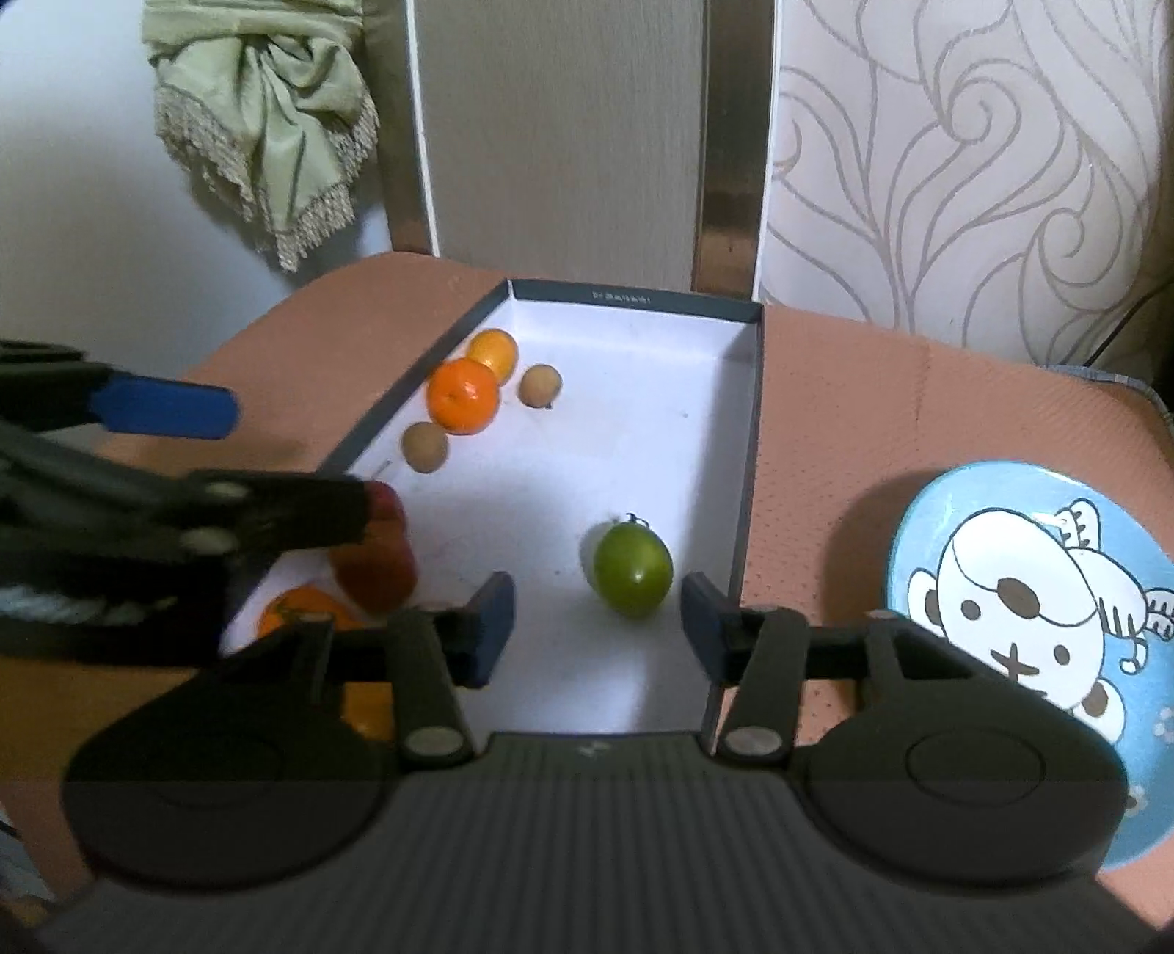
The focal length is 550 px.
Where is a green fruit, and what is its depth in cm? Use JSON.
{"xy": [633, 561], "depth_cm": 19.3}
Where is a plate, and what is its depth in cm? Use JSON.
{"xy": [1021, 564], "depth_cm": 20.1}
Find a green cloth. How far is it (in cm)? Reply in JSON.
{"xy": [263, 100], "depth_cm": 35.6}
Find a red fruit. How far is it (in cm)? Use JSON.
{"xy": [376, 574], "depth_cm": 18.7}
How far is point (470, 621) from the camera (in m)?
0.10
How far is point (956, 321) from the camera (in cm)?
45.7
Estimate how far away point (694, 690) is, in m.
0.18
